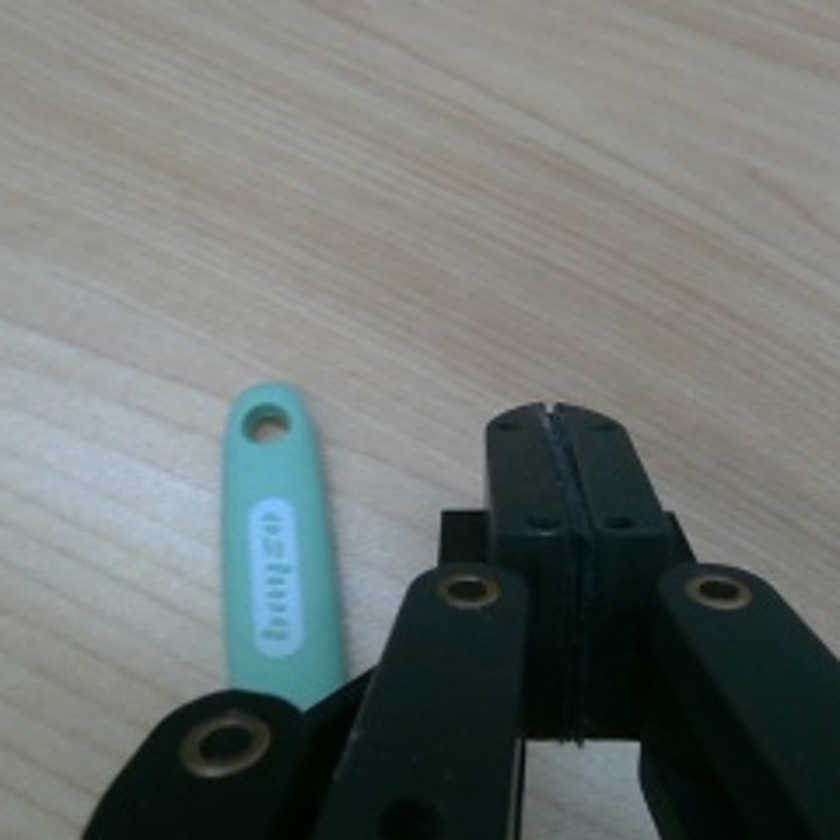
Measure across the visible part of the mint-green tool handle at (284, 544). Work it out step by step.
Real size ≈ 1.8 cm
Endpoints: (222, 548), (334, 541)
Size in pixels = sqrt((334 - 222)^2 + (548 - 541)^2) = 112 px
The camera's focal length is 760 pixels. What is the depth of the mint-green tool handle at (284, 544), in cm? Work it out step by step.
Distance = focal length * real size / size in pixels = 760 * 1.8 / 112 = 12.2 cm
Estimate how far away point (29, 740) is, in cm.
11.1
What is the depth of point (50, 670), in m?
0.115
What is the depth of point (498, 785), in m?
0.049
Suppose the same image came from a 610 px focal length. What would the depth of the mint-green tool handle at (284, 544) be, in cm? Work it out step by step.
Distance = focal length * real size / size in pixels = 610 * 1.8 / 112 = 9.8 cm
